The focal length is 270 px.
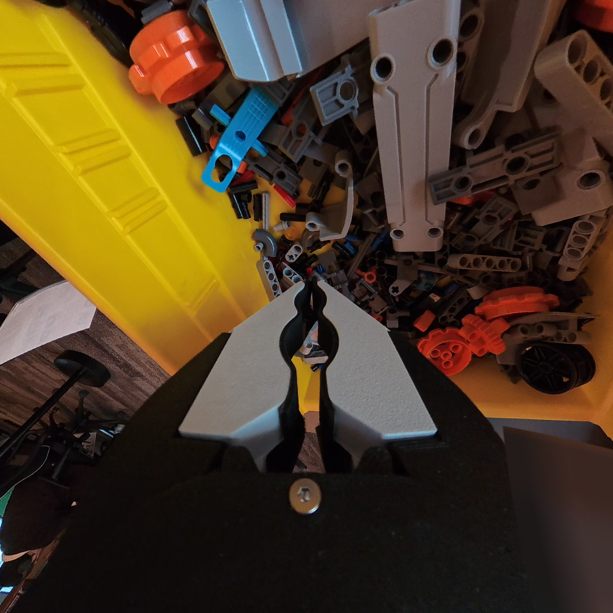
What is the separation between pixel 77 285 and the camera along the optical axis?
0.099m

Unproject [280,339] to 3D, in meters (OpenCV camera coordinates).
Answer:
(-0.009, 0.011, 0.093)

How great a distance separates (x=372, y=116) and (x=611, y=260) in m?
0.131

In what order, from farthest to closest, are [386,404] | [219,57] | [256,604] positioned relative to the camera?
[219,57] > [386,404] > [256,604]

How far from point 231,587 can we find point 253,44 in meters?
0.135

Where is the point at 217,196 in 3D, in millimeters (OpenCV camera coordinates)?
(-50, -62, 155)

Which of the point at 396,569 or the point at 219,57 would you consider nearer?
the point at 396,569

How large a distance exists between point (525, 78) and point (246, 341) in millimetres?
112

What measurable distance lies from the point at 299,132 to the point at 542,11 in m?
0.079

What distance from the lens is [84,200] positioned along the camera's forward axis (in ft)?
0.326

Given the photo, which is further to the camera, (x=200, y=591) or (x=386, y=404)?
(x=386, y=404)

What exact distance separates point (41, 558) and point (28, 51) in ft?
14.976

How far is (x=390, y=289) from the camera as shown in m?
0.168

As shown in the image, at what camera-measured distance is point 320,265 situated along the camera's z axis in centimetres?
18.5

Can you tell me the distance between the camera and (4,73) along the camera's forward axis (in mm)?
82

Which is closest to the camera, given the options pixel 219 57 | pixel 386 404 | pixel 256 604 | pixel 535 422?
pixel 256 604

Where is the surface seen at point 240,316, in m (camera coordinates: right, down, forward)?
(-0.040, 0.006, 0.168)

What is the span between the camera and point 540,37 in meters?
0.068

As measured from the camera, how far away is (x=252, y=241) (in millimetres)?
180

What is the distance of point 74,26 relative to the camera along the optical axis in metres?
0.097

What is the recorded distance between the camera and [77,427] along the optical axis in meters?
2.676

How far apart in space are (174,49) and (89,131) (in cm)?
4.3

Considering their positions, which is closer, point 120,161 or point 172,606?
point 172,606
